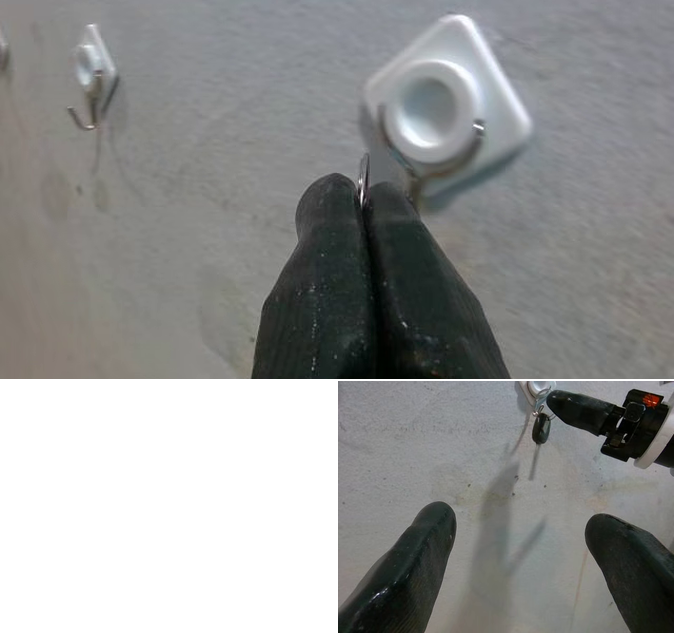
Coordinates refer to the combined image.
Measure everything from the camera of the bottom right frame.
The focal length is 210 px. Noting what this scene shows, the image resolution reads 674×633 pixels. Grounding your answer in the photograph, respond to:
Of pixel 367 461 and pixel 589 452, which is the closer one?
pixel 367 461

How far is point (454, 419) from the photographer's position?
0.233 metres

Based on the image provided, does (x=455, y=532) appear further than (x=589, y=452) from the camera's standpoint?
No

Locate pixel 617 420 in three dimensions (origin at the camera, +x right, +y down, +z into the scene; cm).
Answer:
(9.8, -7.9, 19.2)

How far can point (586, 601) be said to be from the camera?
50.5cm

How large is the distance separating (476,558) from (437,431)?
0.190 metres

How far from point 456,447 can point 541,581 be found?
29.4 cm

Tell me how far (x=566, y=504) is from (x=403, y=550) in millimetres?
318

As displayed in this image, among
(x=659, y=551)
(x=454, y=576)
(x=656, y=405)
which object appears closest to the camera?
(x=659, y=551)

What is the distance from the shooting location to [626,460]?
0.681ft

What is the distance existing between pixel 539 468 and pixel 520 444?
4.7 cm

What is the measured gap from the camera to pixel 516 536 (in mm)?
340

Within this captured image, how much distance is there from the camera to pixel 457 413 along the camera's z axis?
0.231 metres

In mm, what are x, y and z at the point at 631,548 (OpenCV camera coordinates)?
(41, 14, 72)

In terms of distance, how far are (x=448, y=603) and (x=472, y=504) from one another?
17.5 centimetres

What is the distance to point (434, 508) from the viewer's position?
0.091m

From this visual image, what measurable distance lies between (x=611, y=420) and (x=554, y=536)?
0.732 ft

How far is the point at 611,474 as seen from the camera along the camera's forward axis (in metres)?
0.365

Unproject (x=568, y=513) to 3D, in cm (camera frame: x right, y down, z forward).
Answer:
(10.0, 0.9, 36.3)

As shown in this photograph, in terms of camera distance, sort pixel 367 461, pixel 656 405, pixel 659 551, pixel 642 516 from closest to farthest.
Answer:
pixel 659 551
pixel 656 405
pixel 367 461
pixel 642 516

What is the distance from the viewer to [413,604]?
0.197ft

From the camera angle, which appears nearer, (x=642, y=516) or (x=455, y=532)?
(x=455, y=532)

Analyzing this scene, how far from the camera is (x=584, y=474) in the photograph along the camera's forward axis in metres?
0.341
